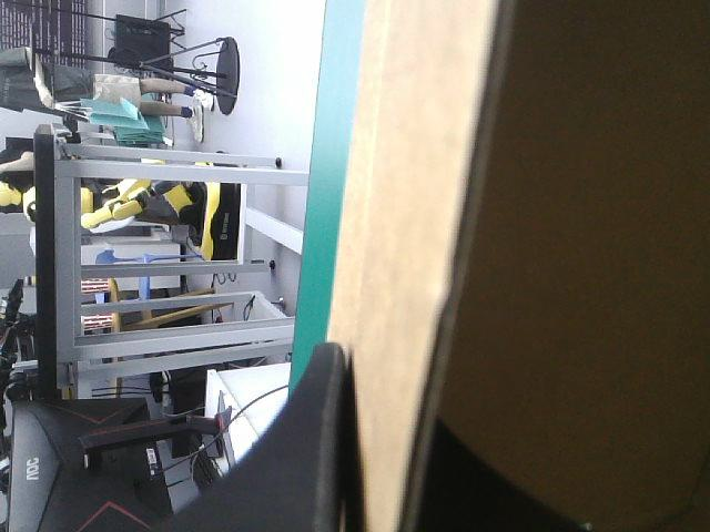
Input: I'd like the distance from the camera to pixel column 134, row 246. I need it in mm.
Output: I'd say 3468 mm.
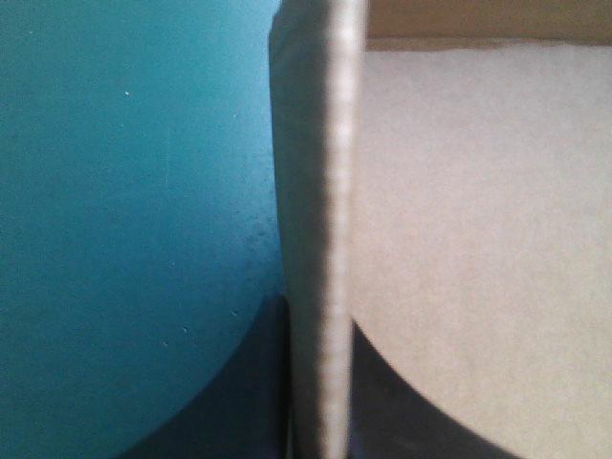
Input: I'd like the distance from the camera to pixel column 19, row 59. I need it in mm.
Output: I'd say 250 mm.
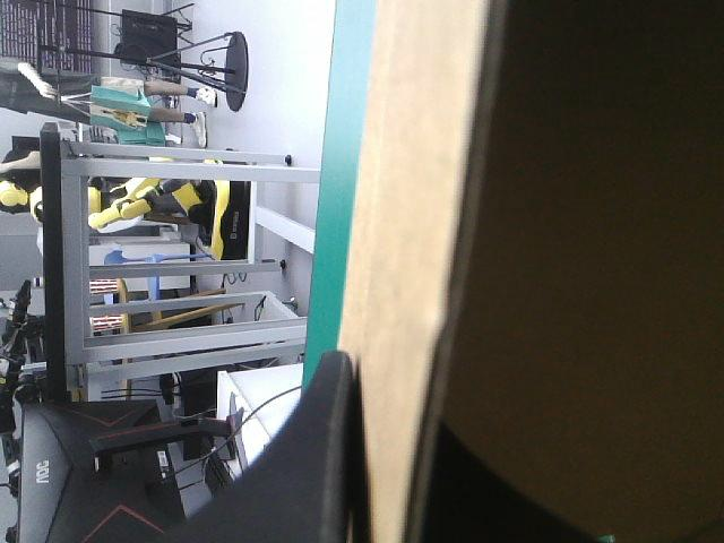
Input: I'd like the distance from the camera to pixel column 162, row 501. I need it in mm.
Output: I'd say 1424 mm.
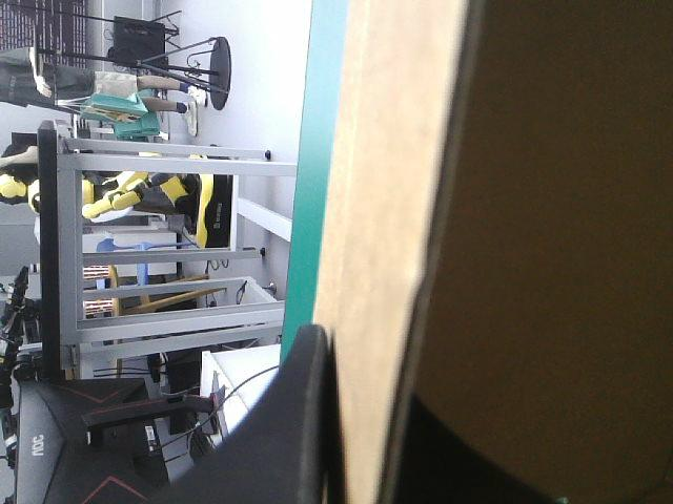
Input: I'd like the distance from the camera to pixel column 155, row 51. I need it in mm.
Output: I'd say 4833 mm.
